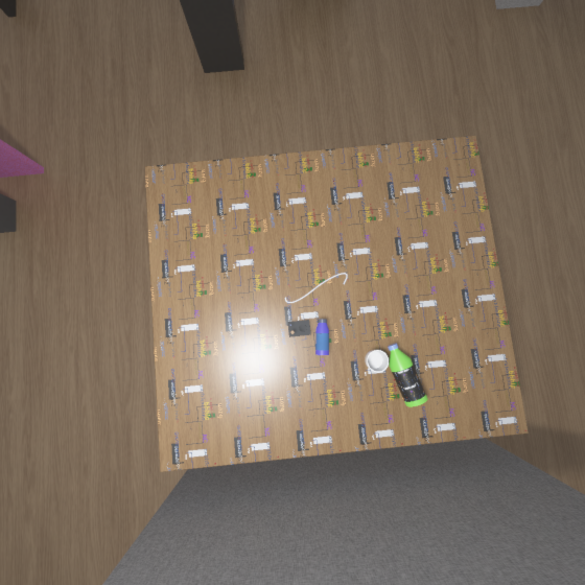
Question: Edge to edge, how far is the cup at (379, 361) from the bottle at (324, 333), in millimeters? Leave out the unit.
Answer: 116

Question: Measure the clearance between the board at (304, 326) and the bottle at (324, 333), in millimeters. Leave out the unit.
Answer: 15

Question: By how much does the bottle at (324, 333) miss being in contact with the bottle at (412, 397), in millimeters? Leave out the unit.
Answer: 186

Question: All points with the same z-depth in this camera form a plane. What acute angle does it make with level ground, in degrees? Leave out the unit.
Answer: 6

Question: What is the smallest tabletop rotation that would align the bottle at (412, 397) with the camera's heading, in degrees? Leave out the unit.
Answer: 23

